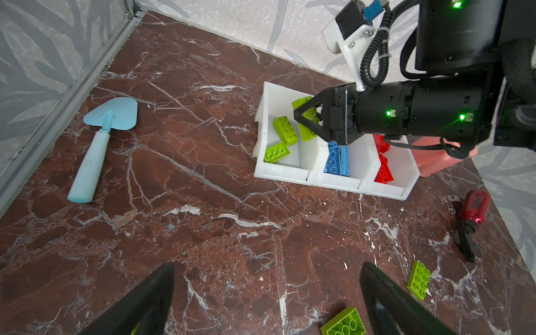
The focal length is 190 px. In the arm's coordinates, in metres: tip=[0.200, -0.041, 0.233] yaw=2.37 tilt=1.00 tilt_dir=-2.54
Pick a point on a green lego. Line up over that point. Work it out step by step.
Green lego: at (343, 323)
Where the gripper would land: (220, 278)
Error right in the image ≈ 0.199 m
Error up in the image ≈ -0.061 m
Image right, in the arm's axes = (cos(yaw), sin(yaw)) = (cos(2.37), sin(2.37)) = (-0.717, 0.697)
Image up, in the arm's axes = (-sin(yaw), cos(yaw)) = (-0.697, -0.717)
Move = error right · image right + error up · image up = 0.199 · (-0.717, 0.697) + (-0.061) · (-0.697, -0.717) = (-0.100, 0.182) m
Target = tip + move = (0.200, -0.041) + (-0.100, 0.182) = (0.100, 0.141) m
Length of the move = √((-0.100)² + 0.182²) = 0.208 m
Lined up before the move (within 0.02 m)? 0.208 ≥ 0.02, so no
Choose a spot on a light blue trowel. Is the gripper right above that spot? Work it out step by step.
Light blue trowel: at (101, 139)
Where the gripper would land: (220, 278)
Error right in the image ≈ -0.203 m
Error up in the image ≈ 0.179 m
Image right, in the arm's axes = (cos(yaw), sin(yaw)) = (cos(2.37), sin(2.37)) = (-0.717, 0.697)
Image up, in the arm's axes = (-sin(yaw), cos(yaw)) = (-0.697, -0.717)
Move = error right · image right + error up · image up = -0.203 · (-0.717, 0.697) + 0.179 · (-0.697, -0.717) = (0.021, -0.270) m
Target = tip + move = (0.200, -0.041) + (0.021, -0.270) = (0.221, -0.311) m
Length of the move = √(0.021² + (-0.270)²) = 0.271 m
Lined up (within 0.02 m)? 0.271 ≥ 0.02, so no
